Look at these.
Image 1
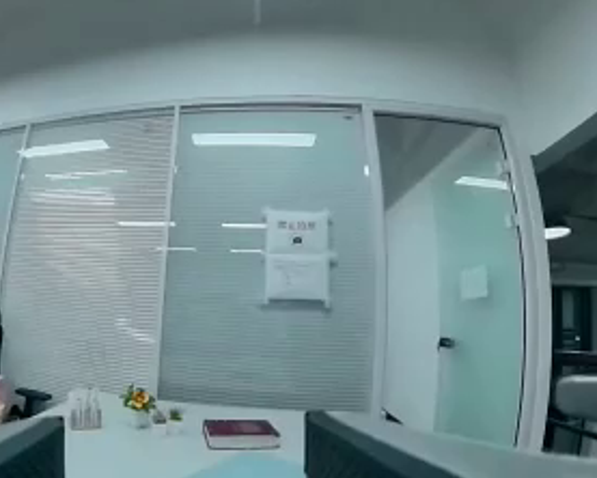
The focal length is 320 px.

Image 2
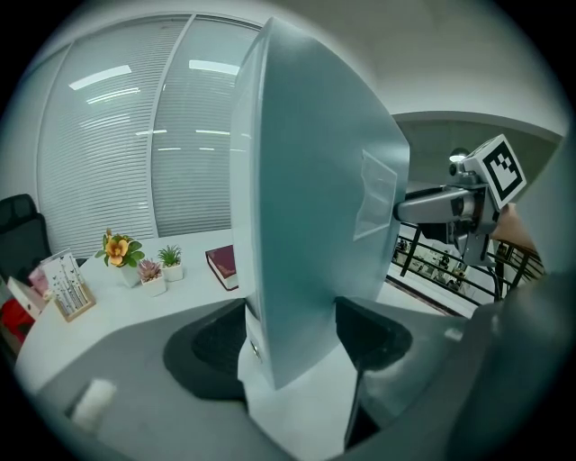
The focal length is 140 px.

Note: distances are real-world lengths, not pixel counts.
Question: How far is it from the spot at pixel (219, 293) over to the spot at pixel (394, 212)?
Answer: About 0.35 m apart.

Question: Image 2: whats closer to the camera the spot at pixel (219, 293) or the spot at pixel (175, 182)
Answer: The spot at pixel (219, 293), it seems.

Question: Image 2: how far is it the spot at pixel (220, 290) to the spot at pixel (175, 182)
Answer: Just about 0.73 m.

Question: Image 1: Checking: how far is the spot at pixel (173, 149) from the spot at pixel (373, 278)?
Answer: About 1.28 m apart.

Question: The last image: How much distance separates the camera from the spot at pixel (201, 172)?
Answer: Around 0.67 m.

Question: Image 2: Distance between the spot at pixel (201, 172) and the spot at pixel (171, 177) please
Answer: Around 0.17 m, point to point.

